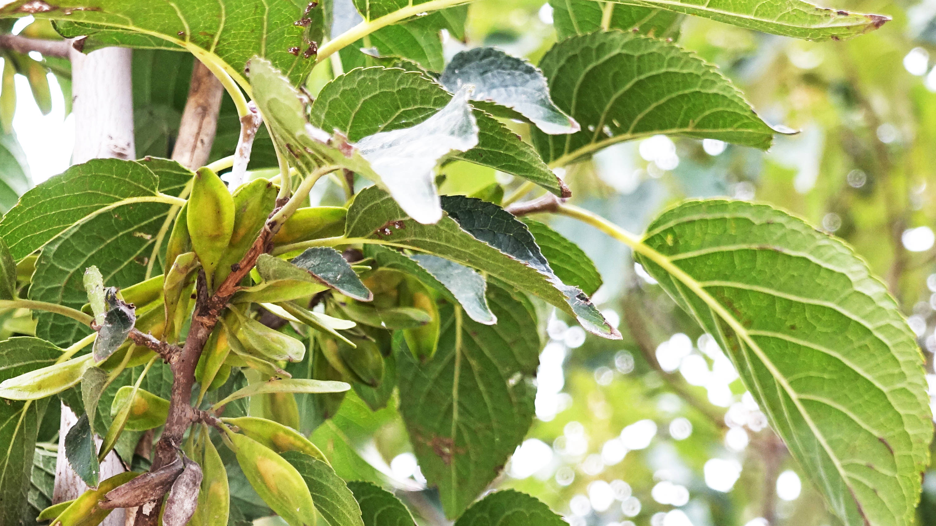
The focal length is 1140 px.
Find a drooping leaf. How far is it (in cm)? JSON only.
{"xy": [476, 247], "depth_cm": 28.7}
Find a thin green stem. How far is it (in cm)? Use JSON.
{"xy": [300, 193], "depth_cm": 30.1}
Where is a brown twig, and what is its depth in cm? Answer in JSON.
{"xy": [193, 354], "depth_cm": 30.4}
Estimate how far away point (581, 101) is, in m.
0.44
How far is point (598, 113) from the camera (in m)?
0.44
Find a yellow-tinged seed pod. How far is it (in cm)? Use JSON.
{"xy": [210, 219], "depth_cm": 29.6}
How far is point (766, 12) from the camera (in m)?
0.33
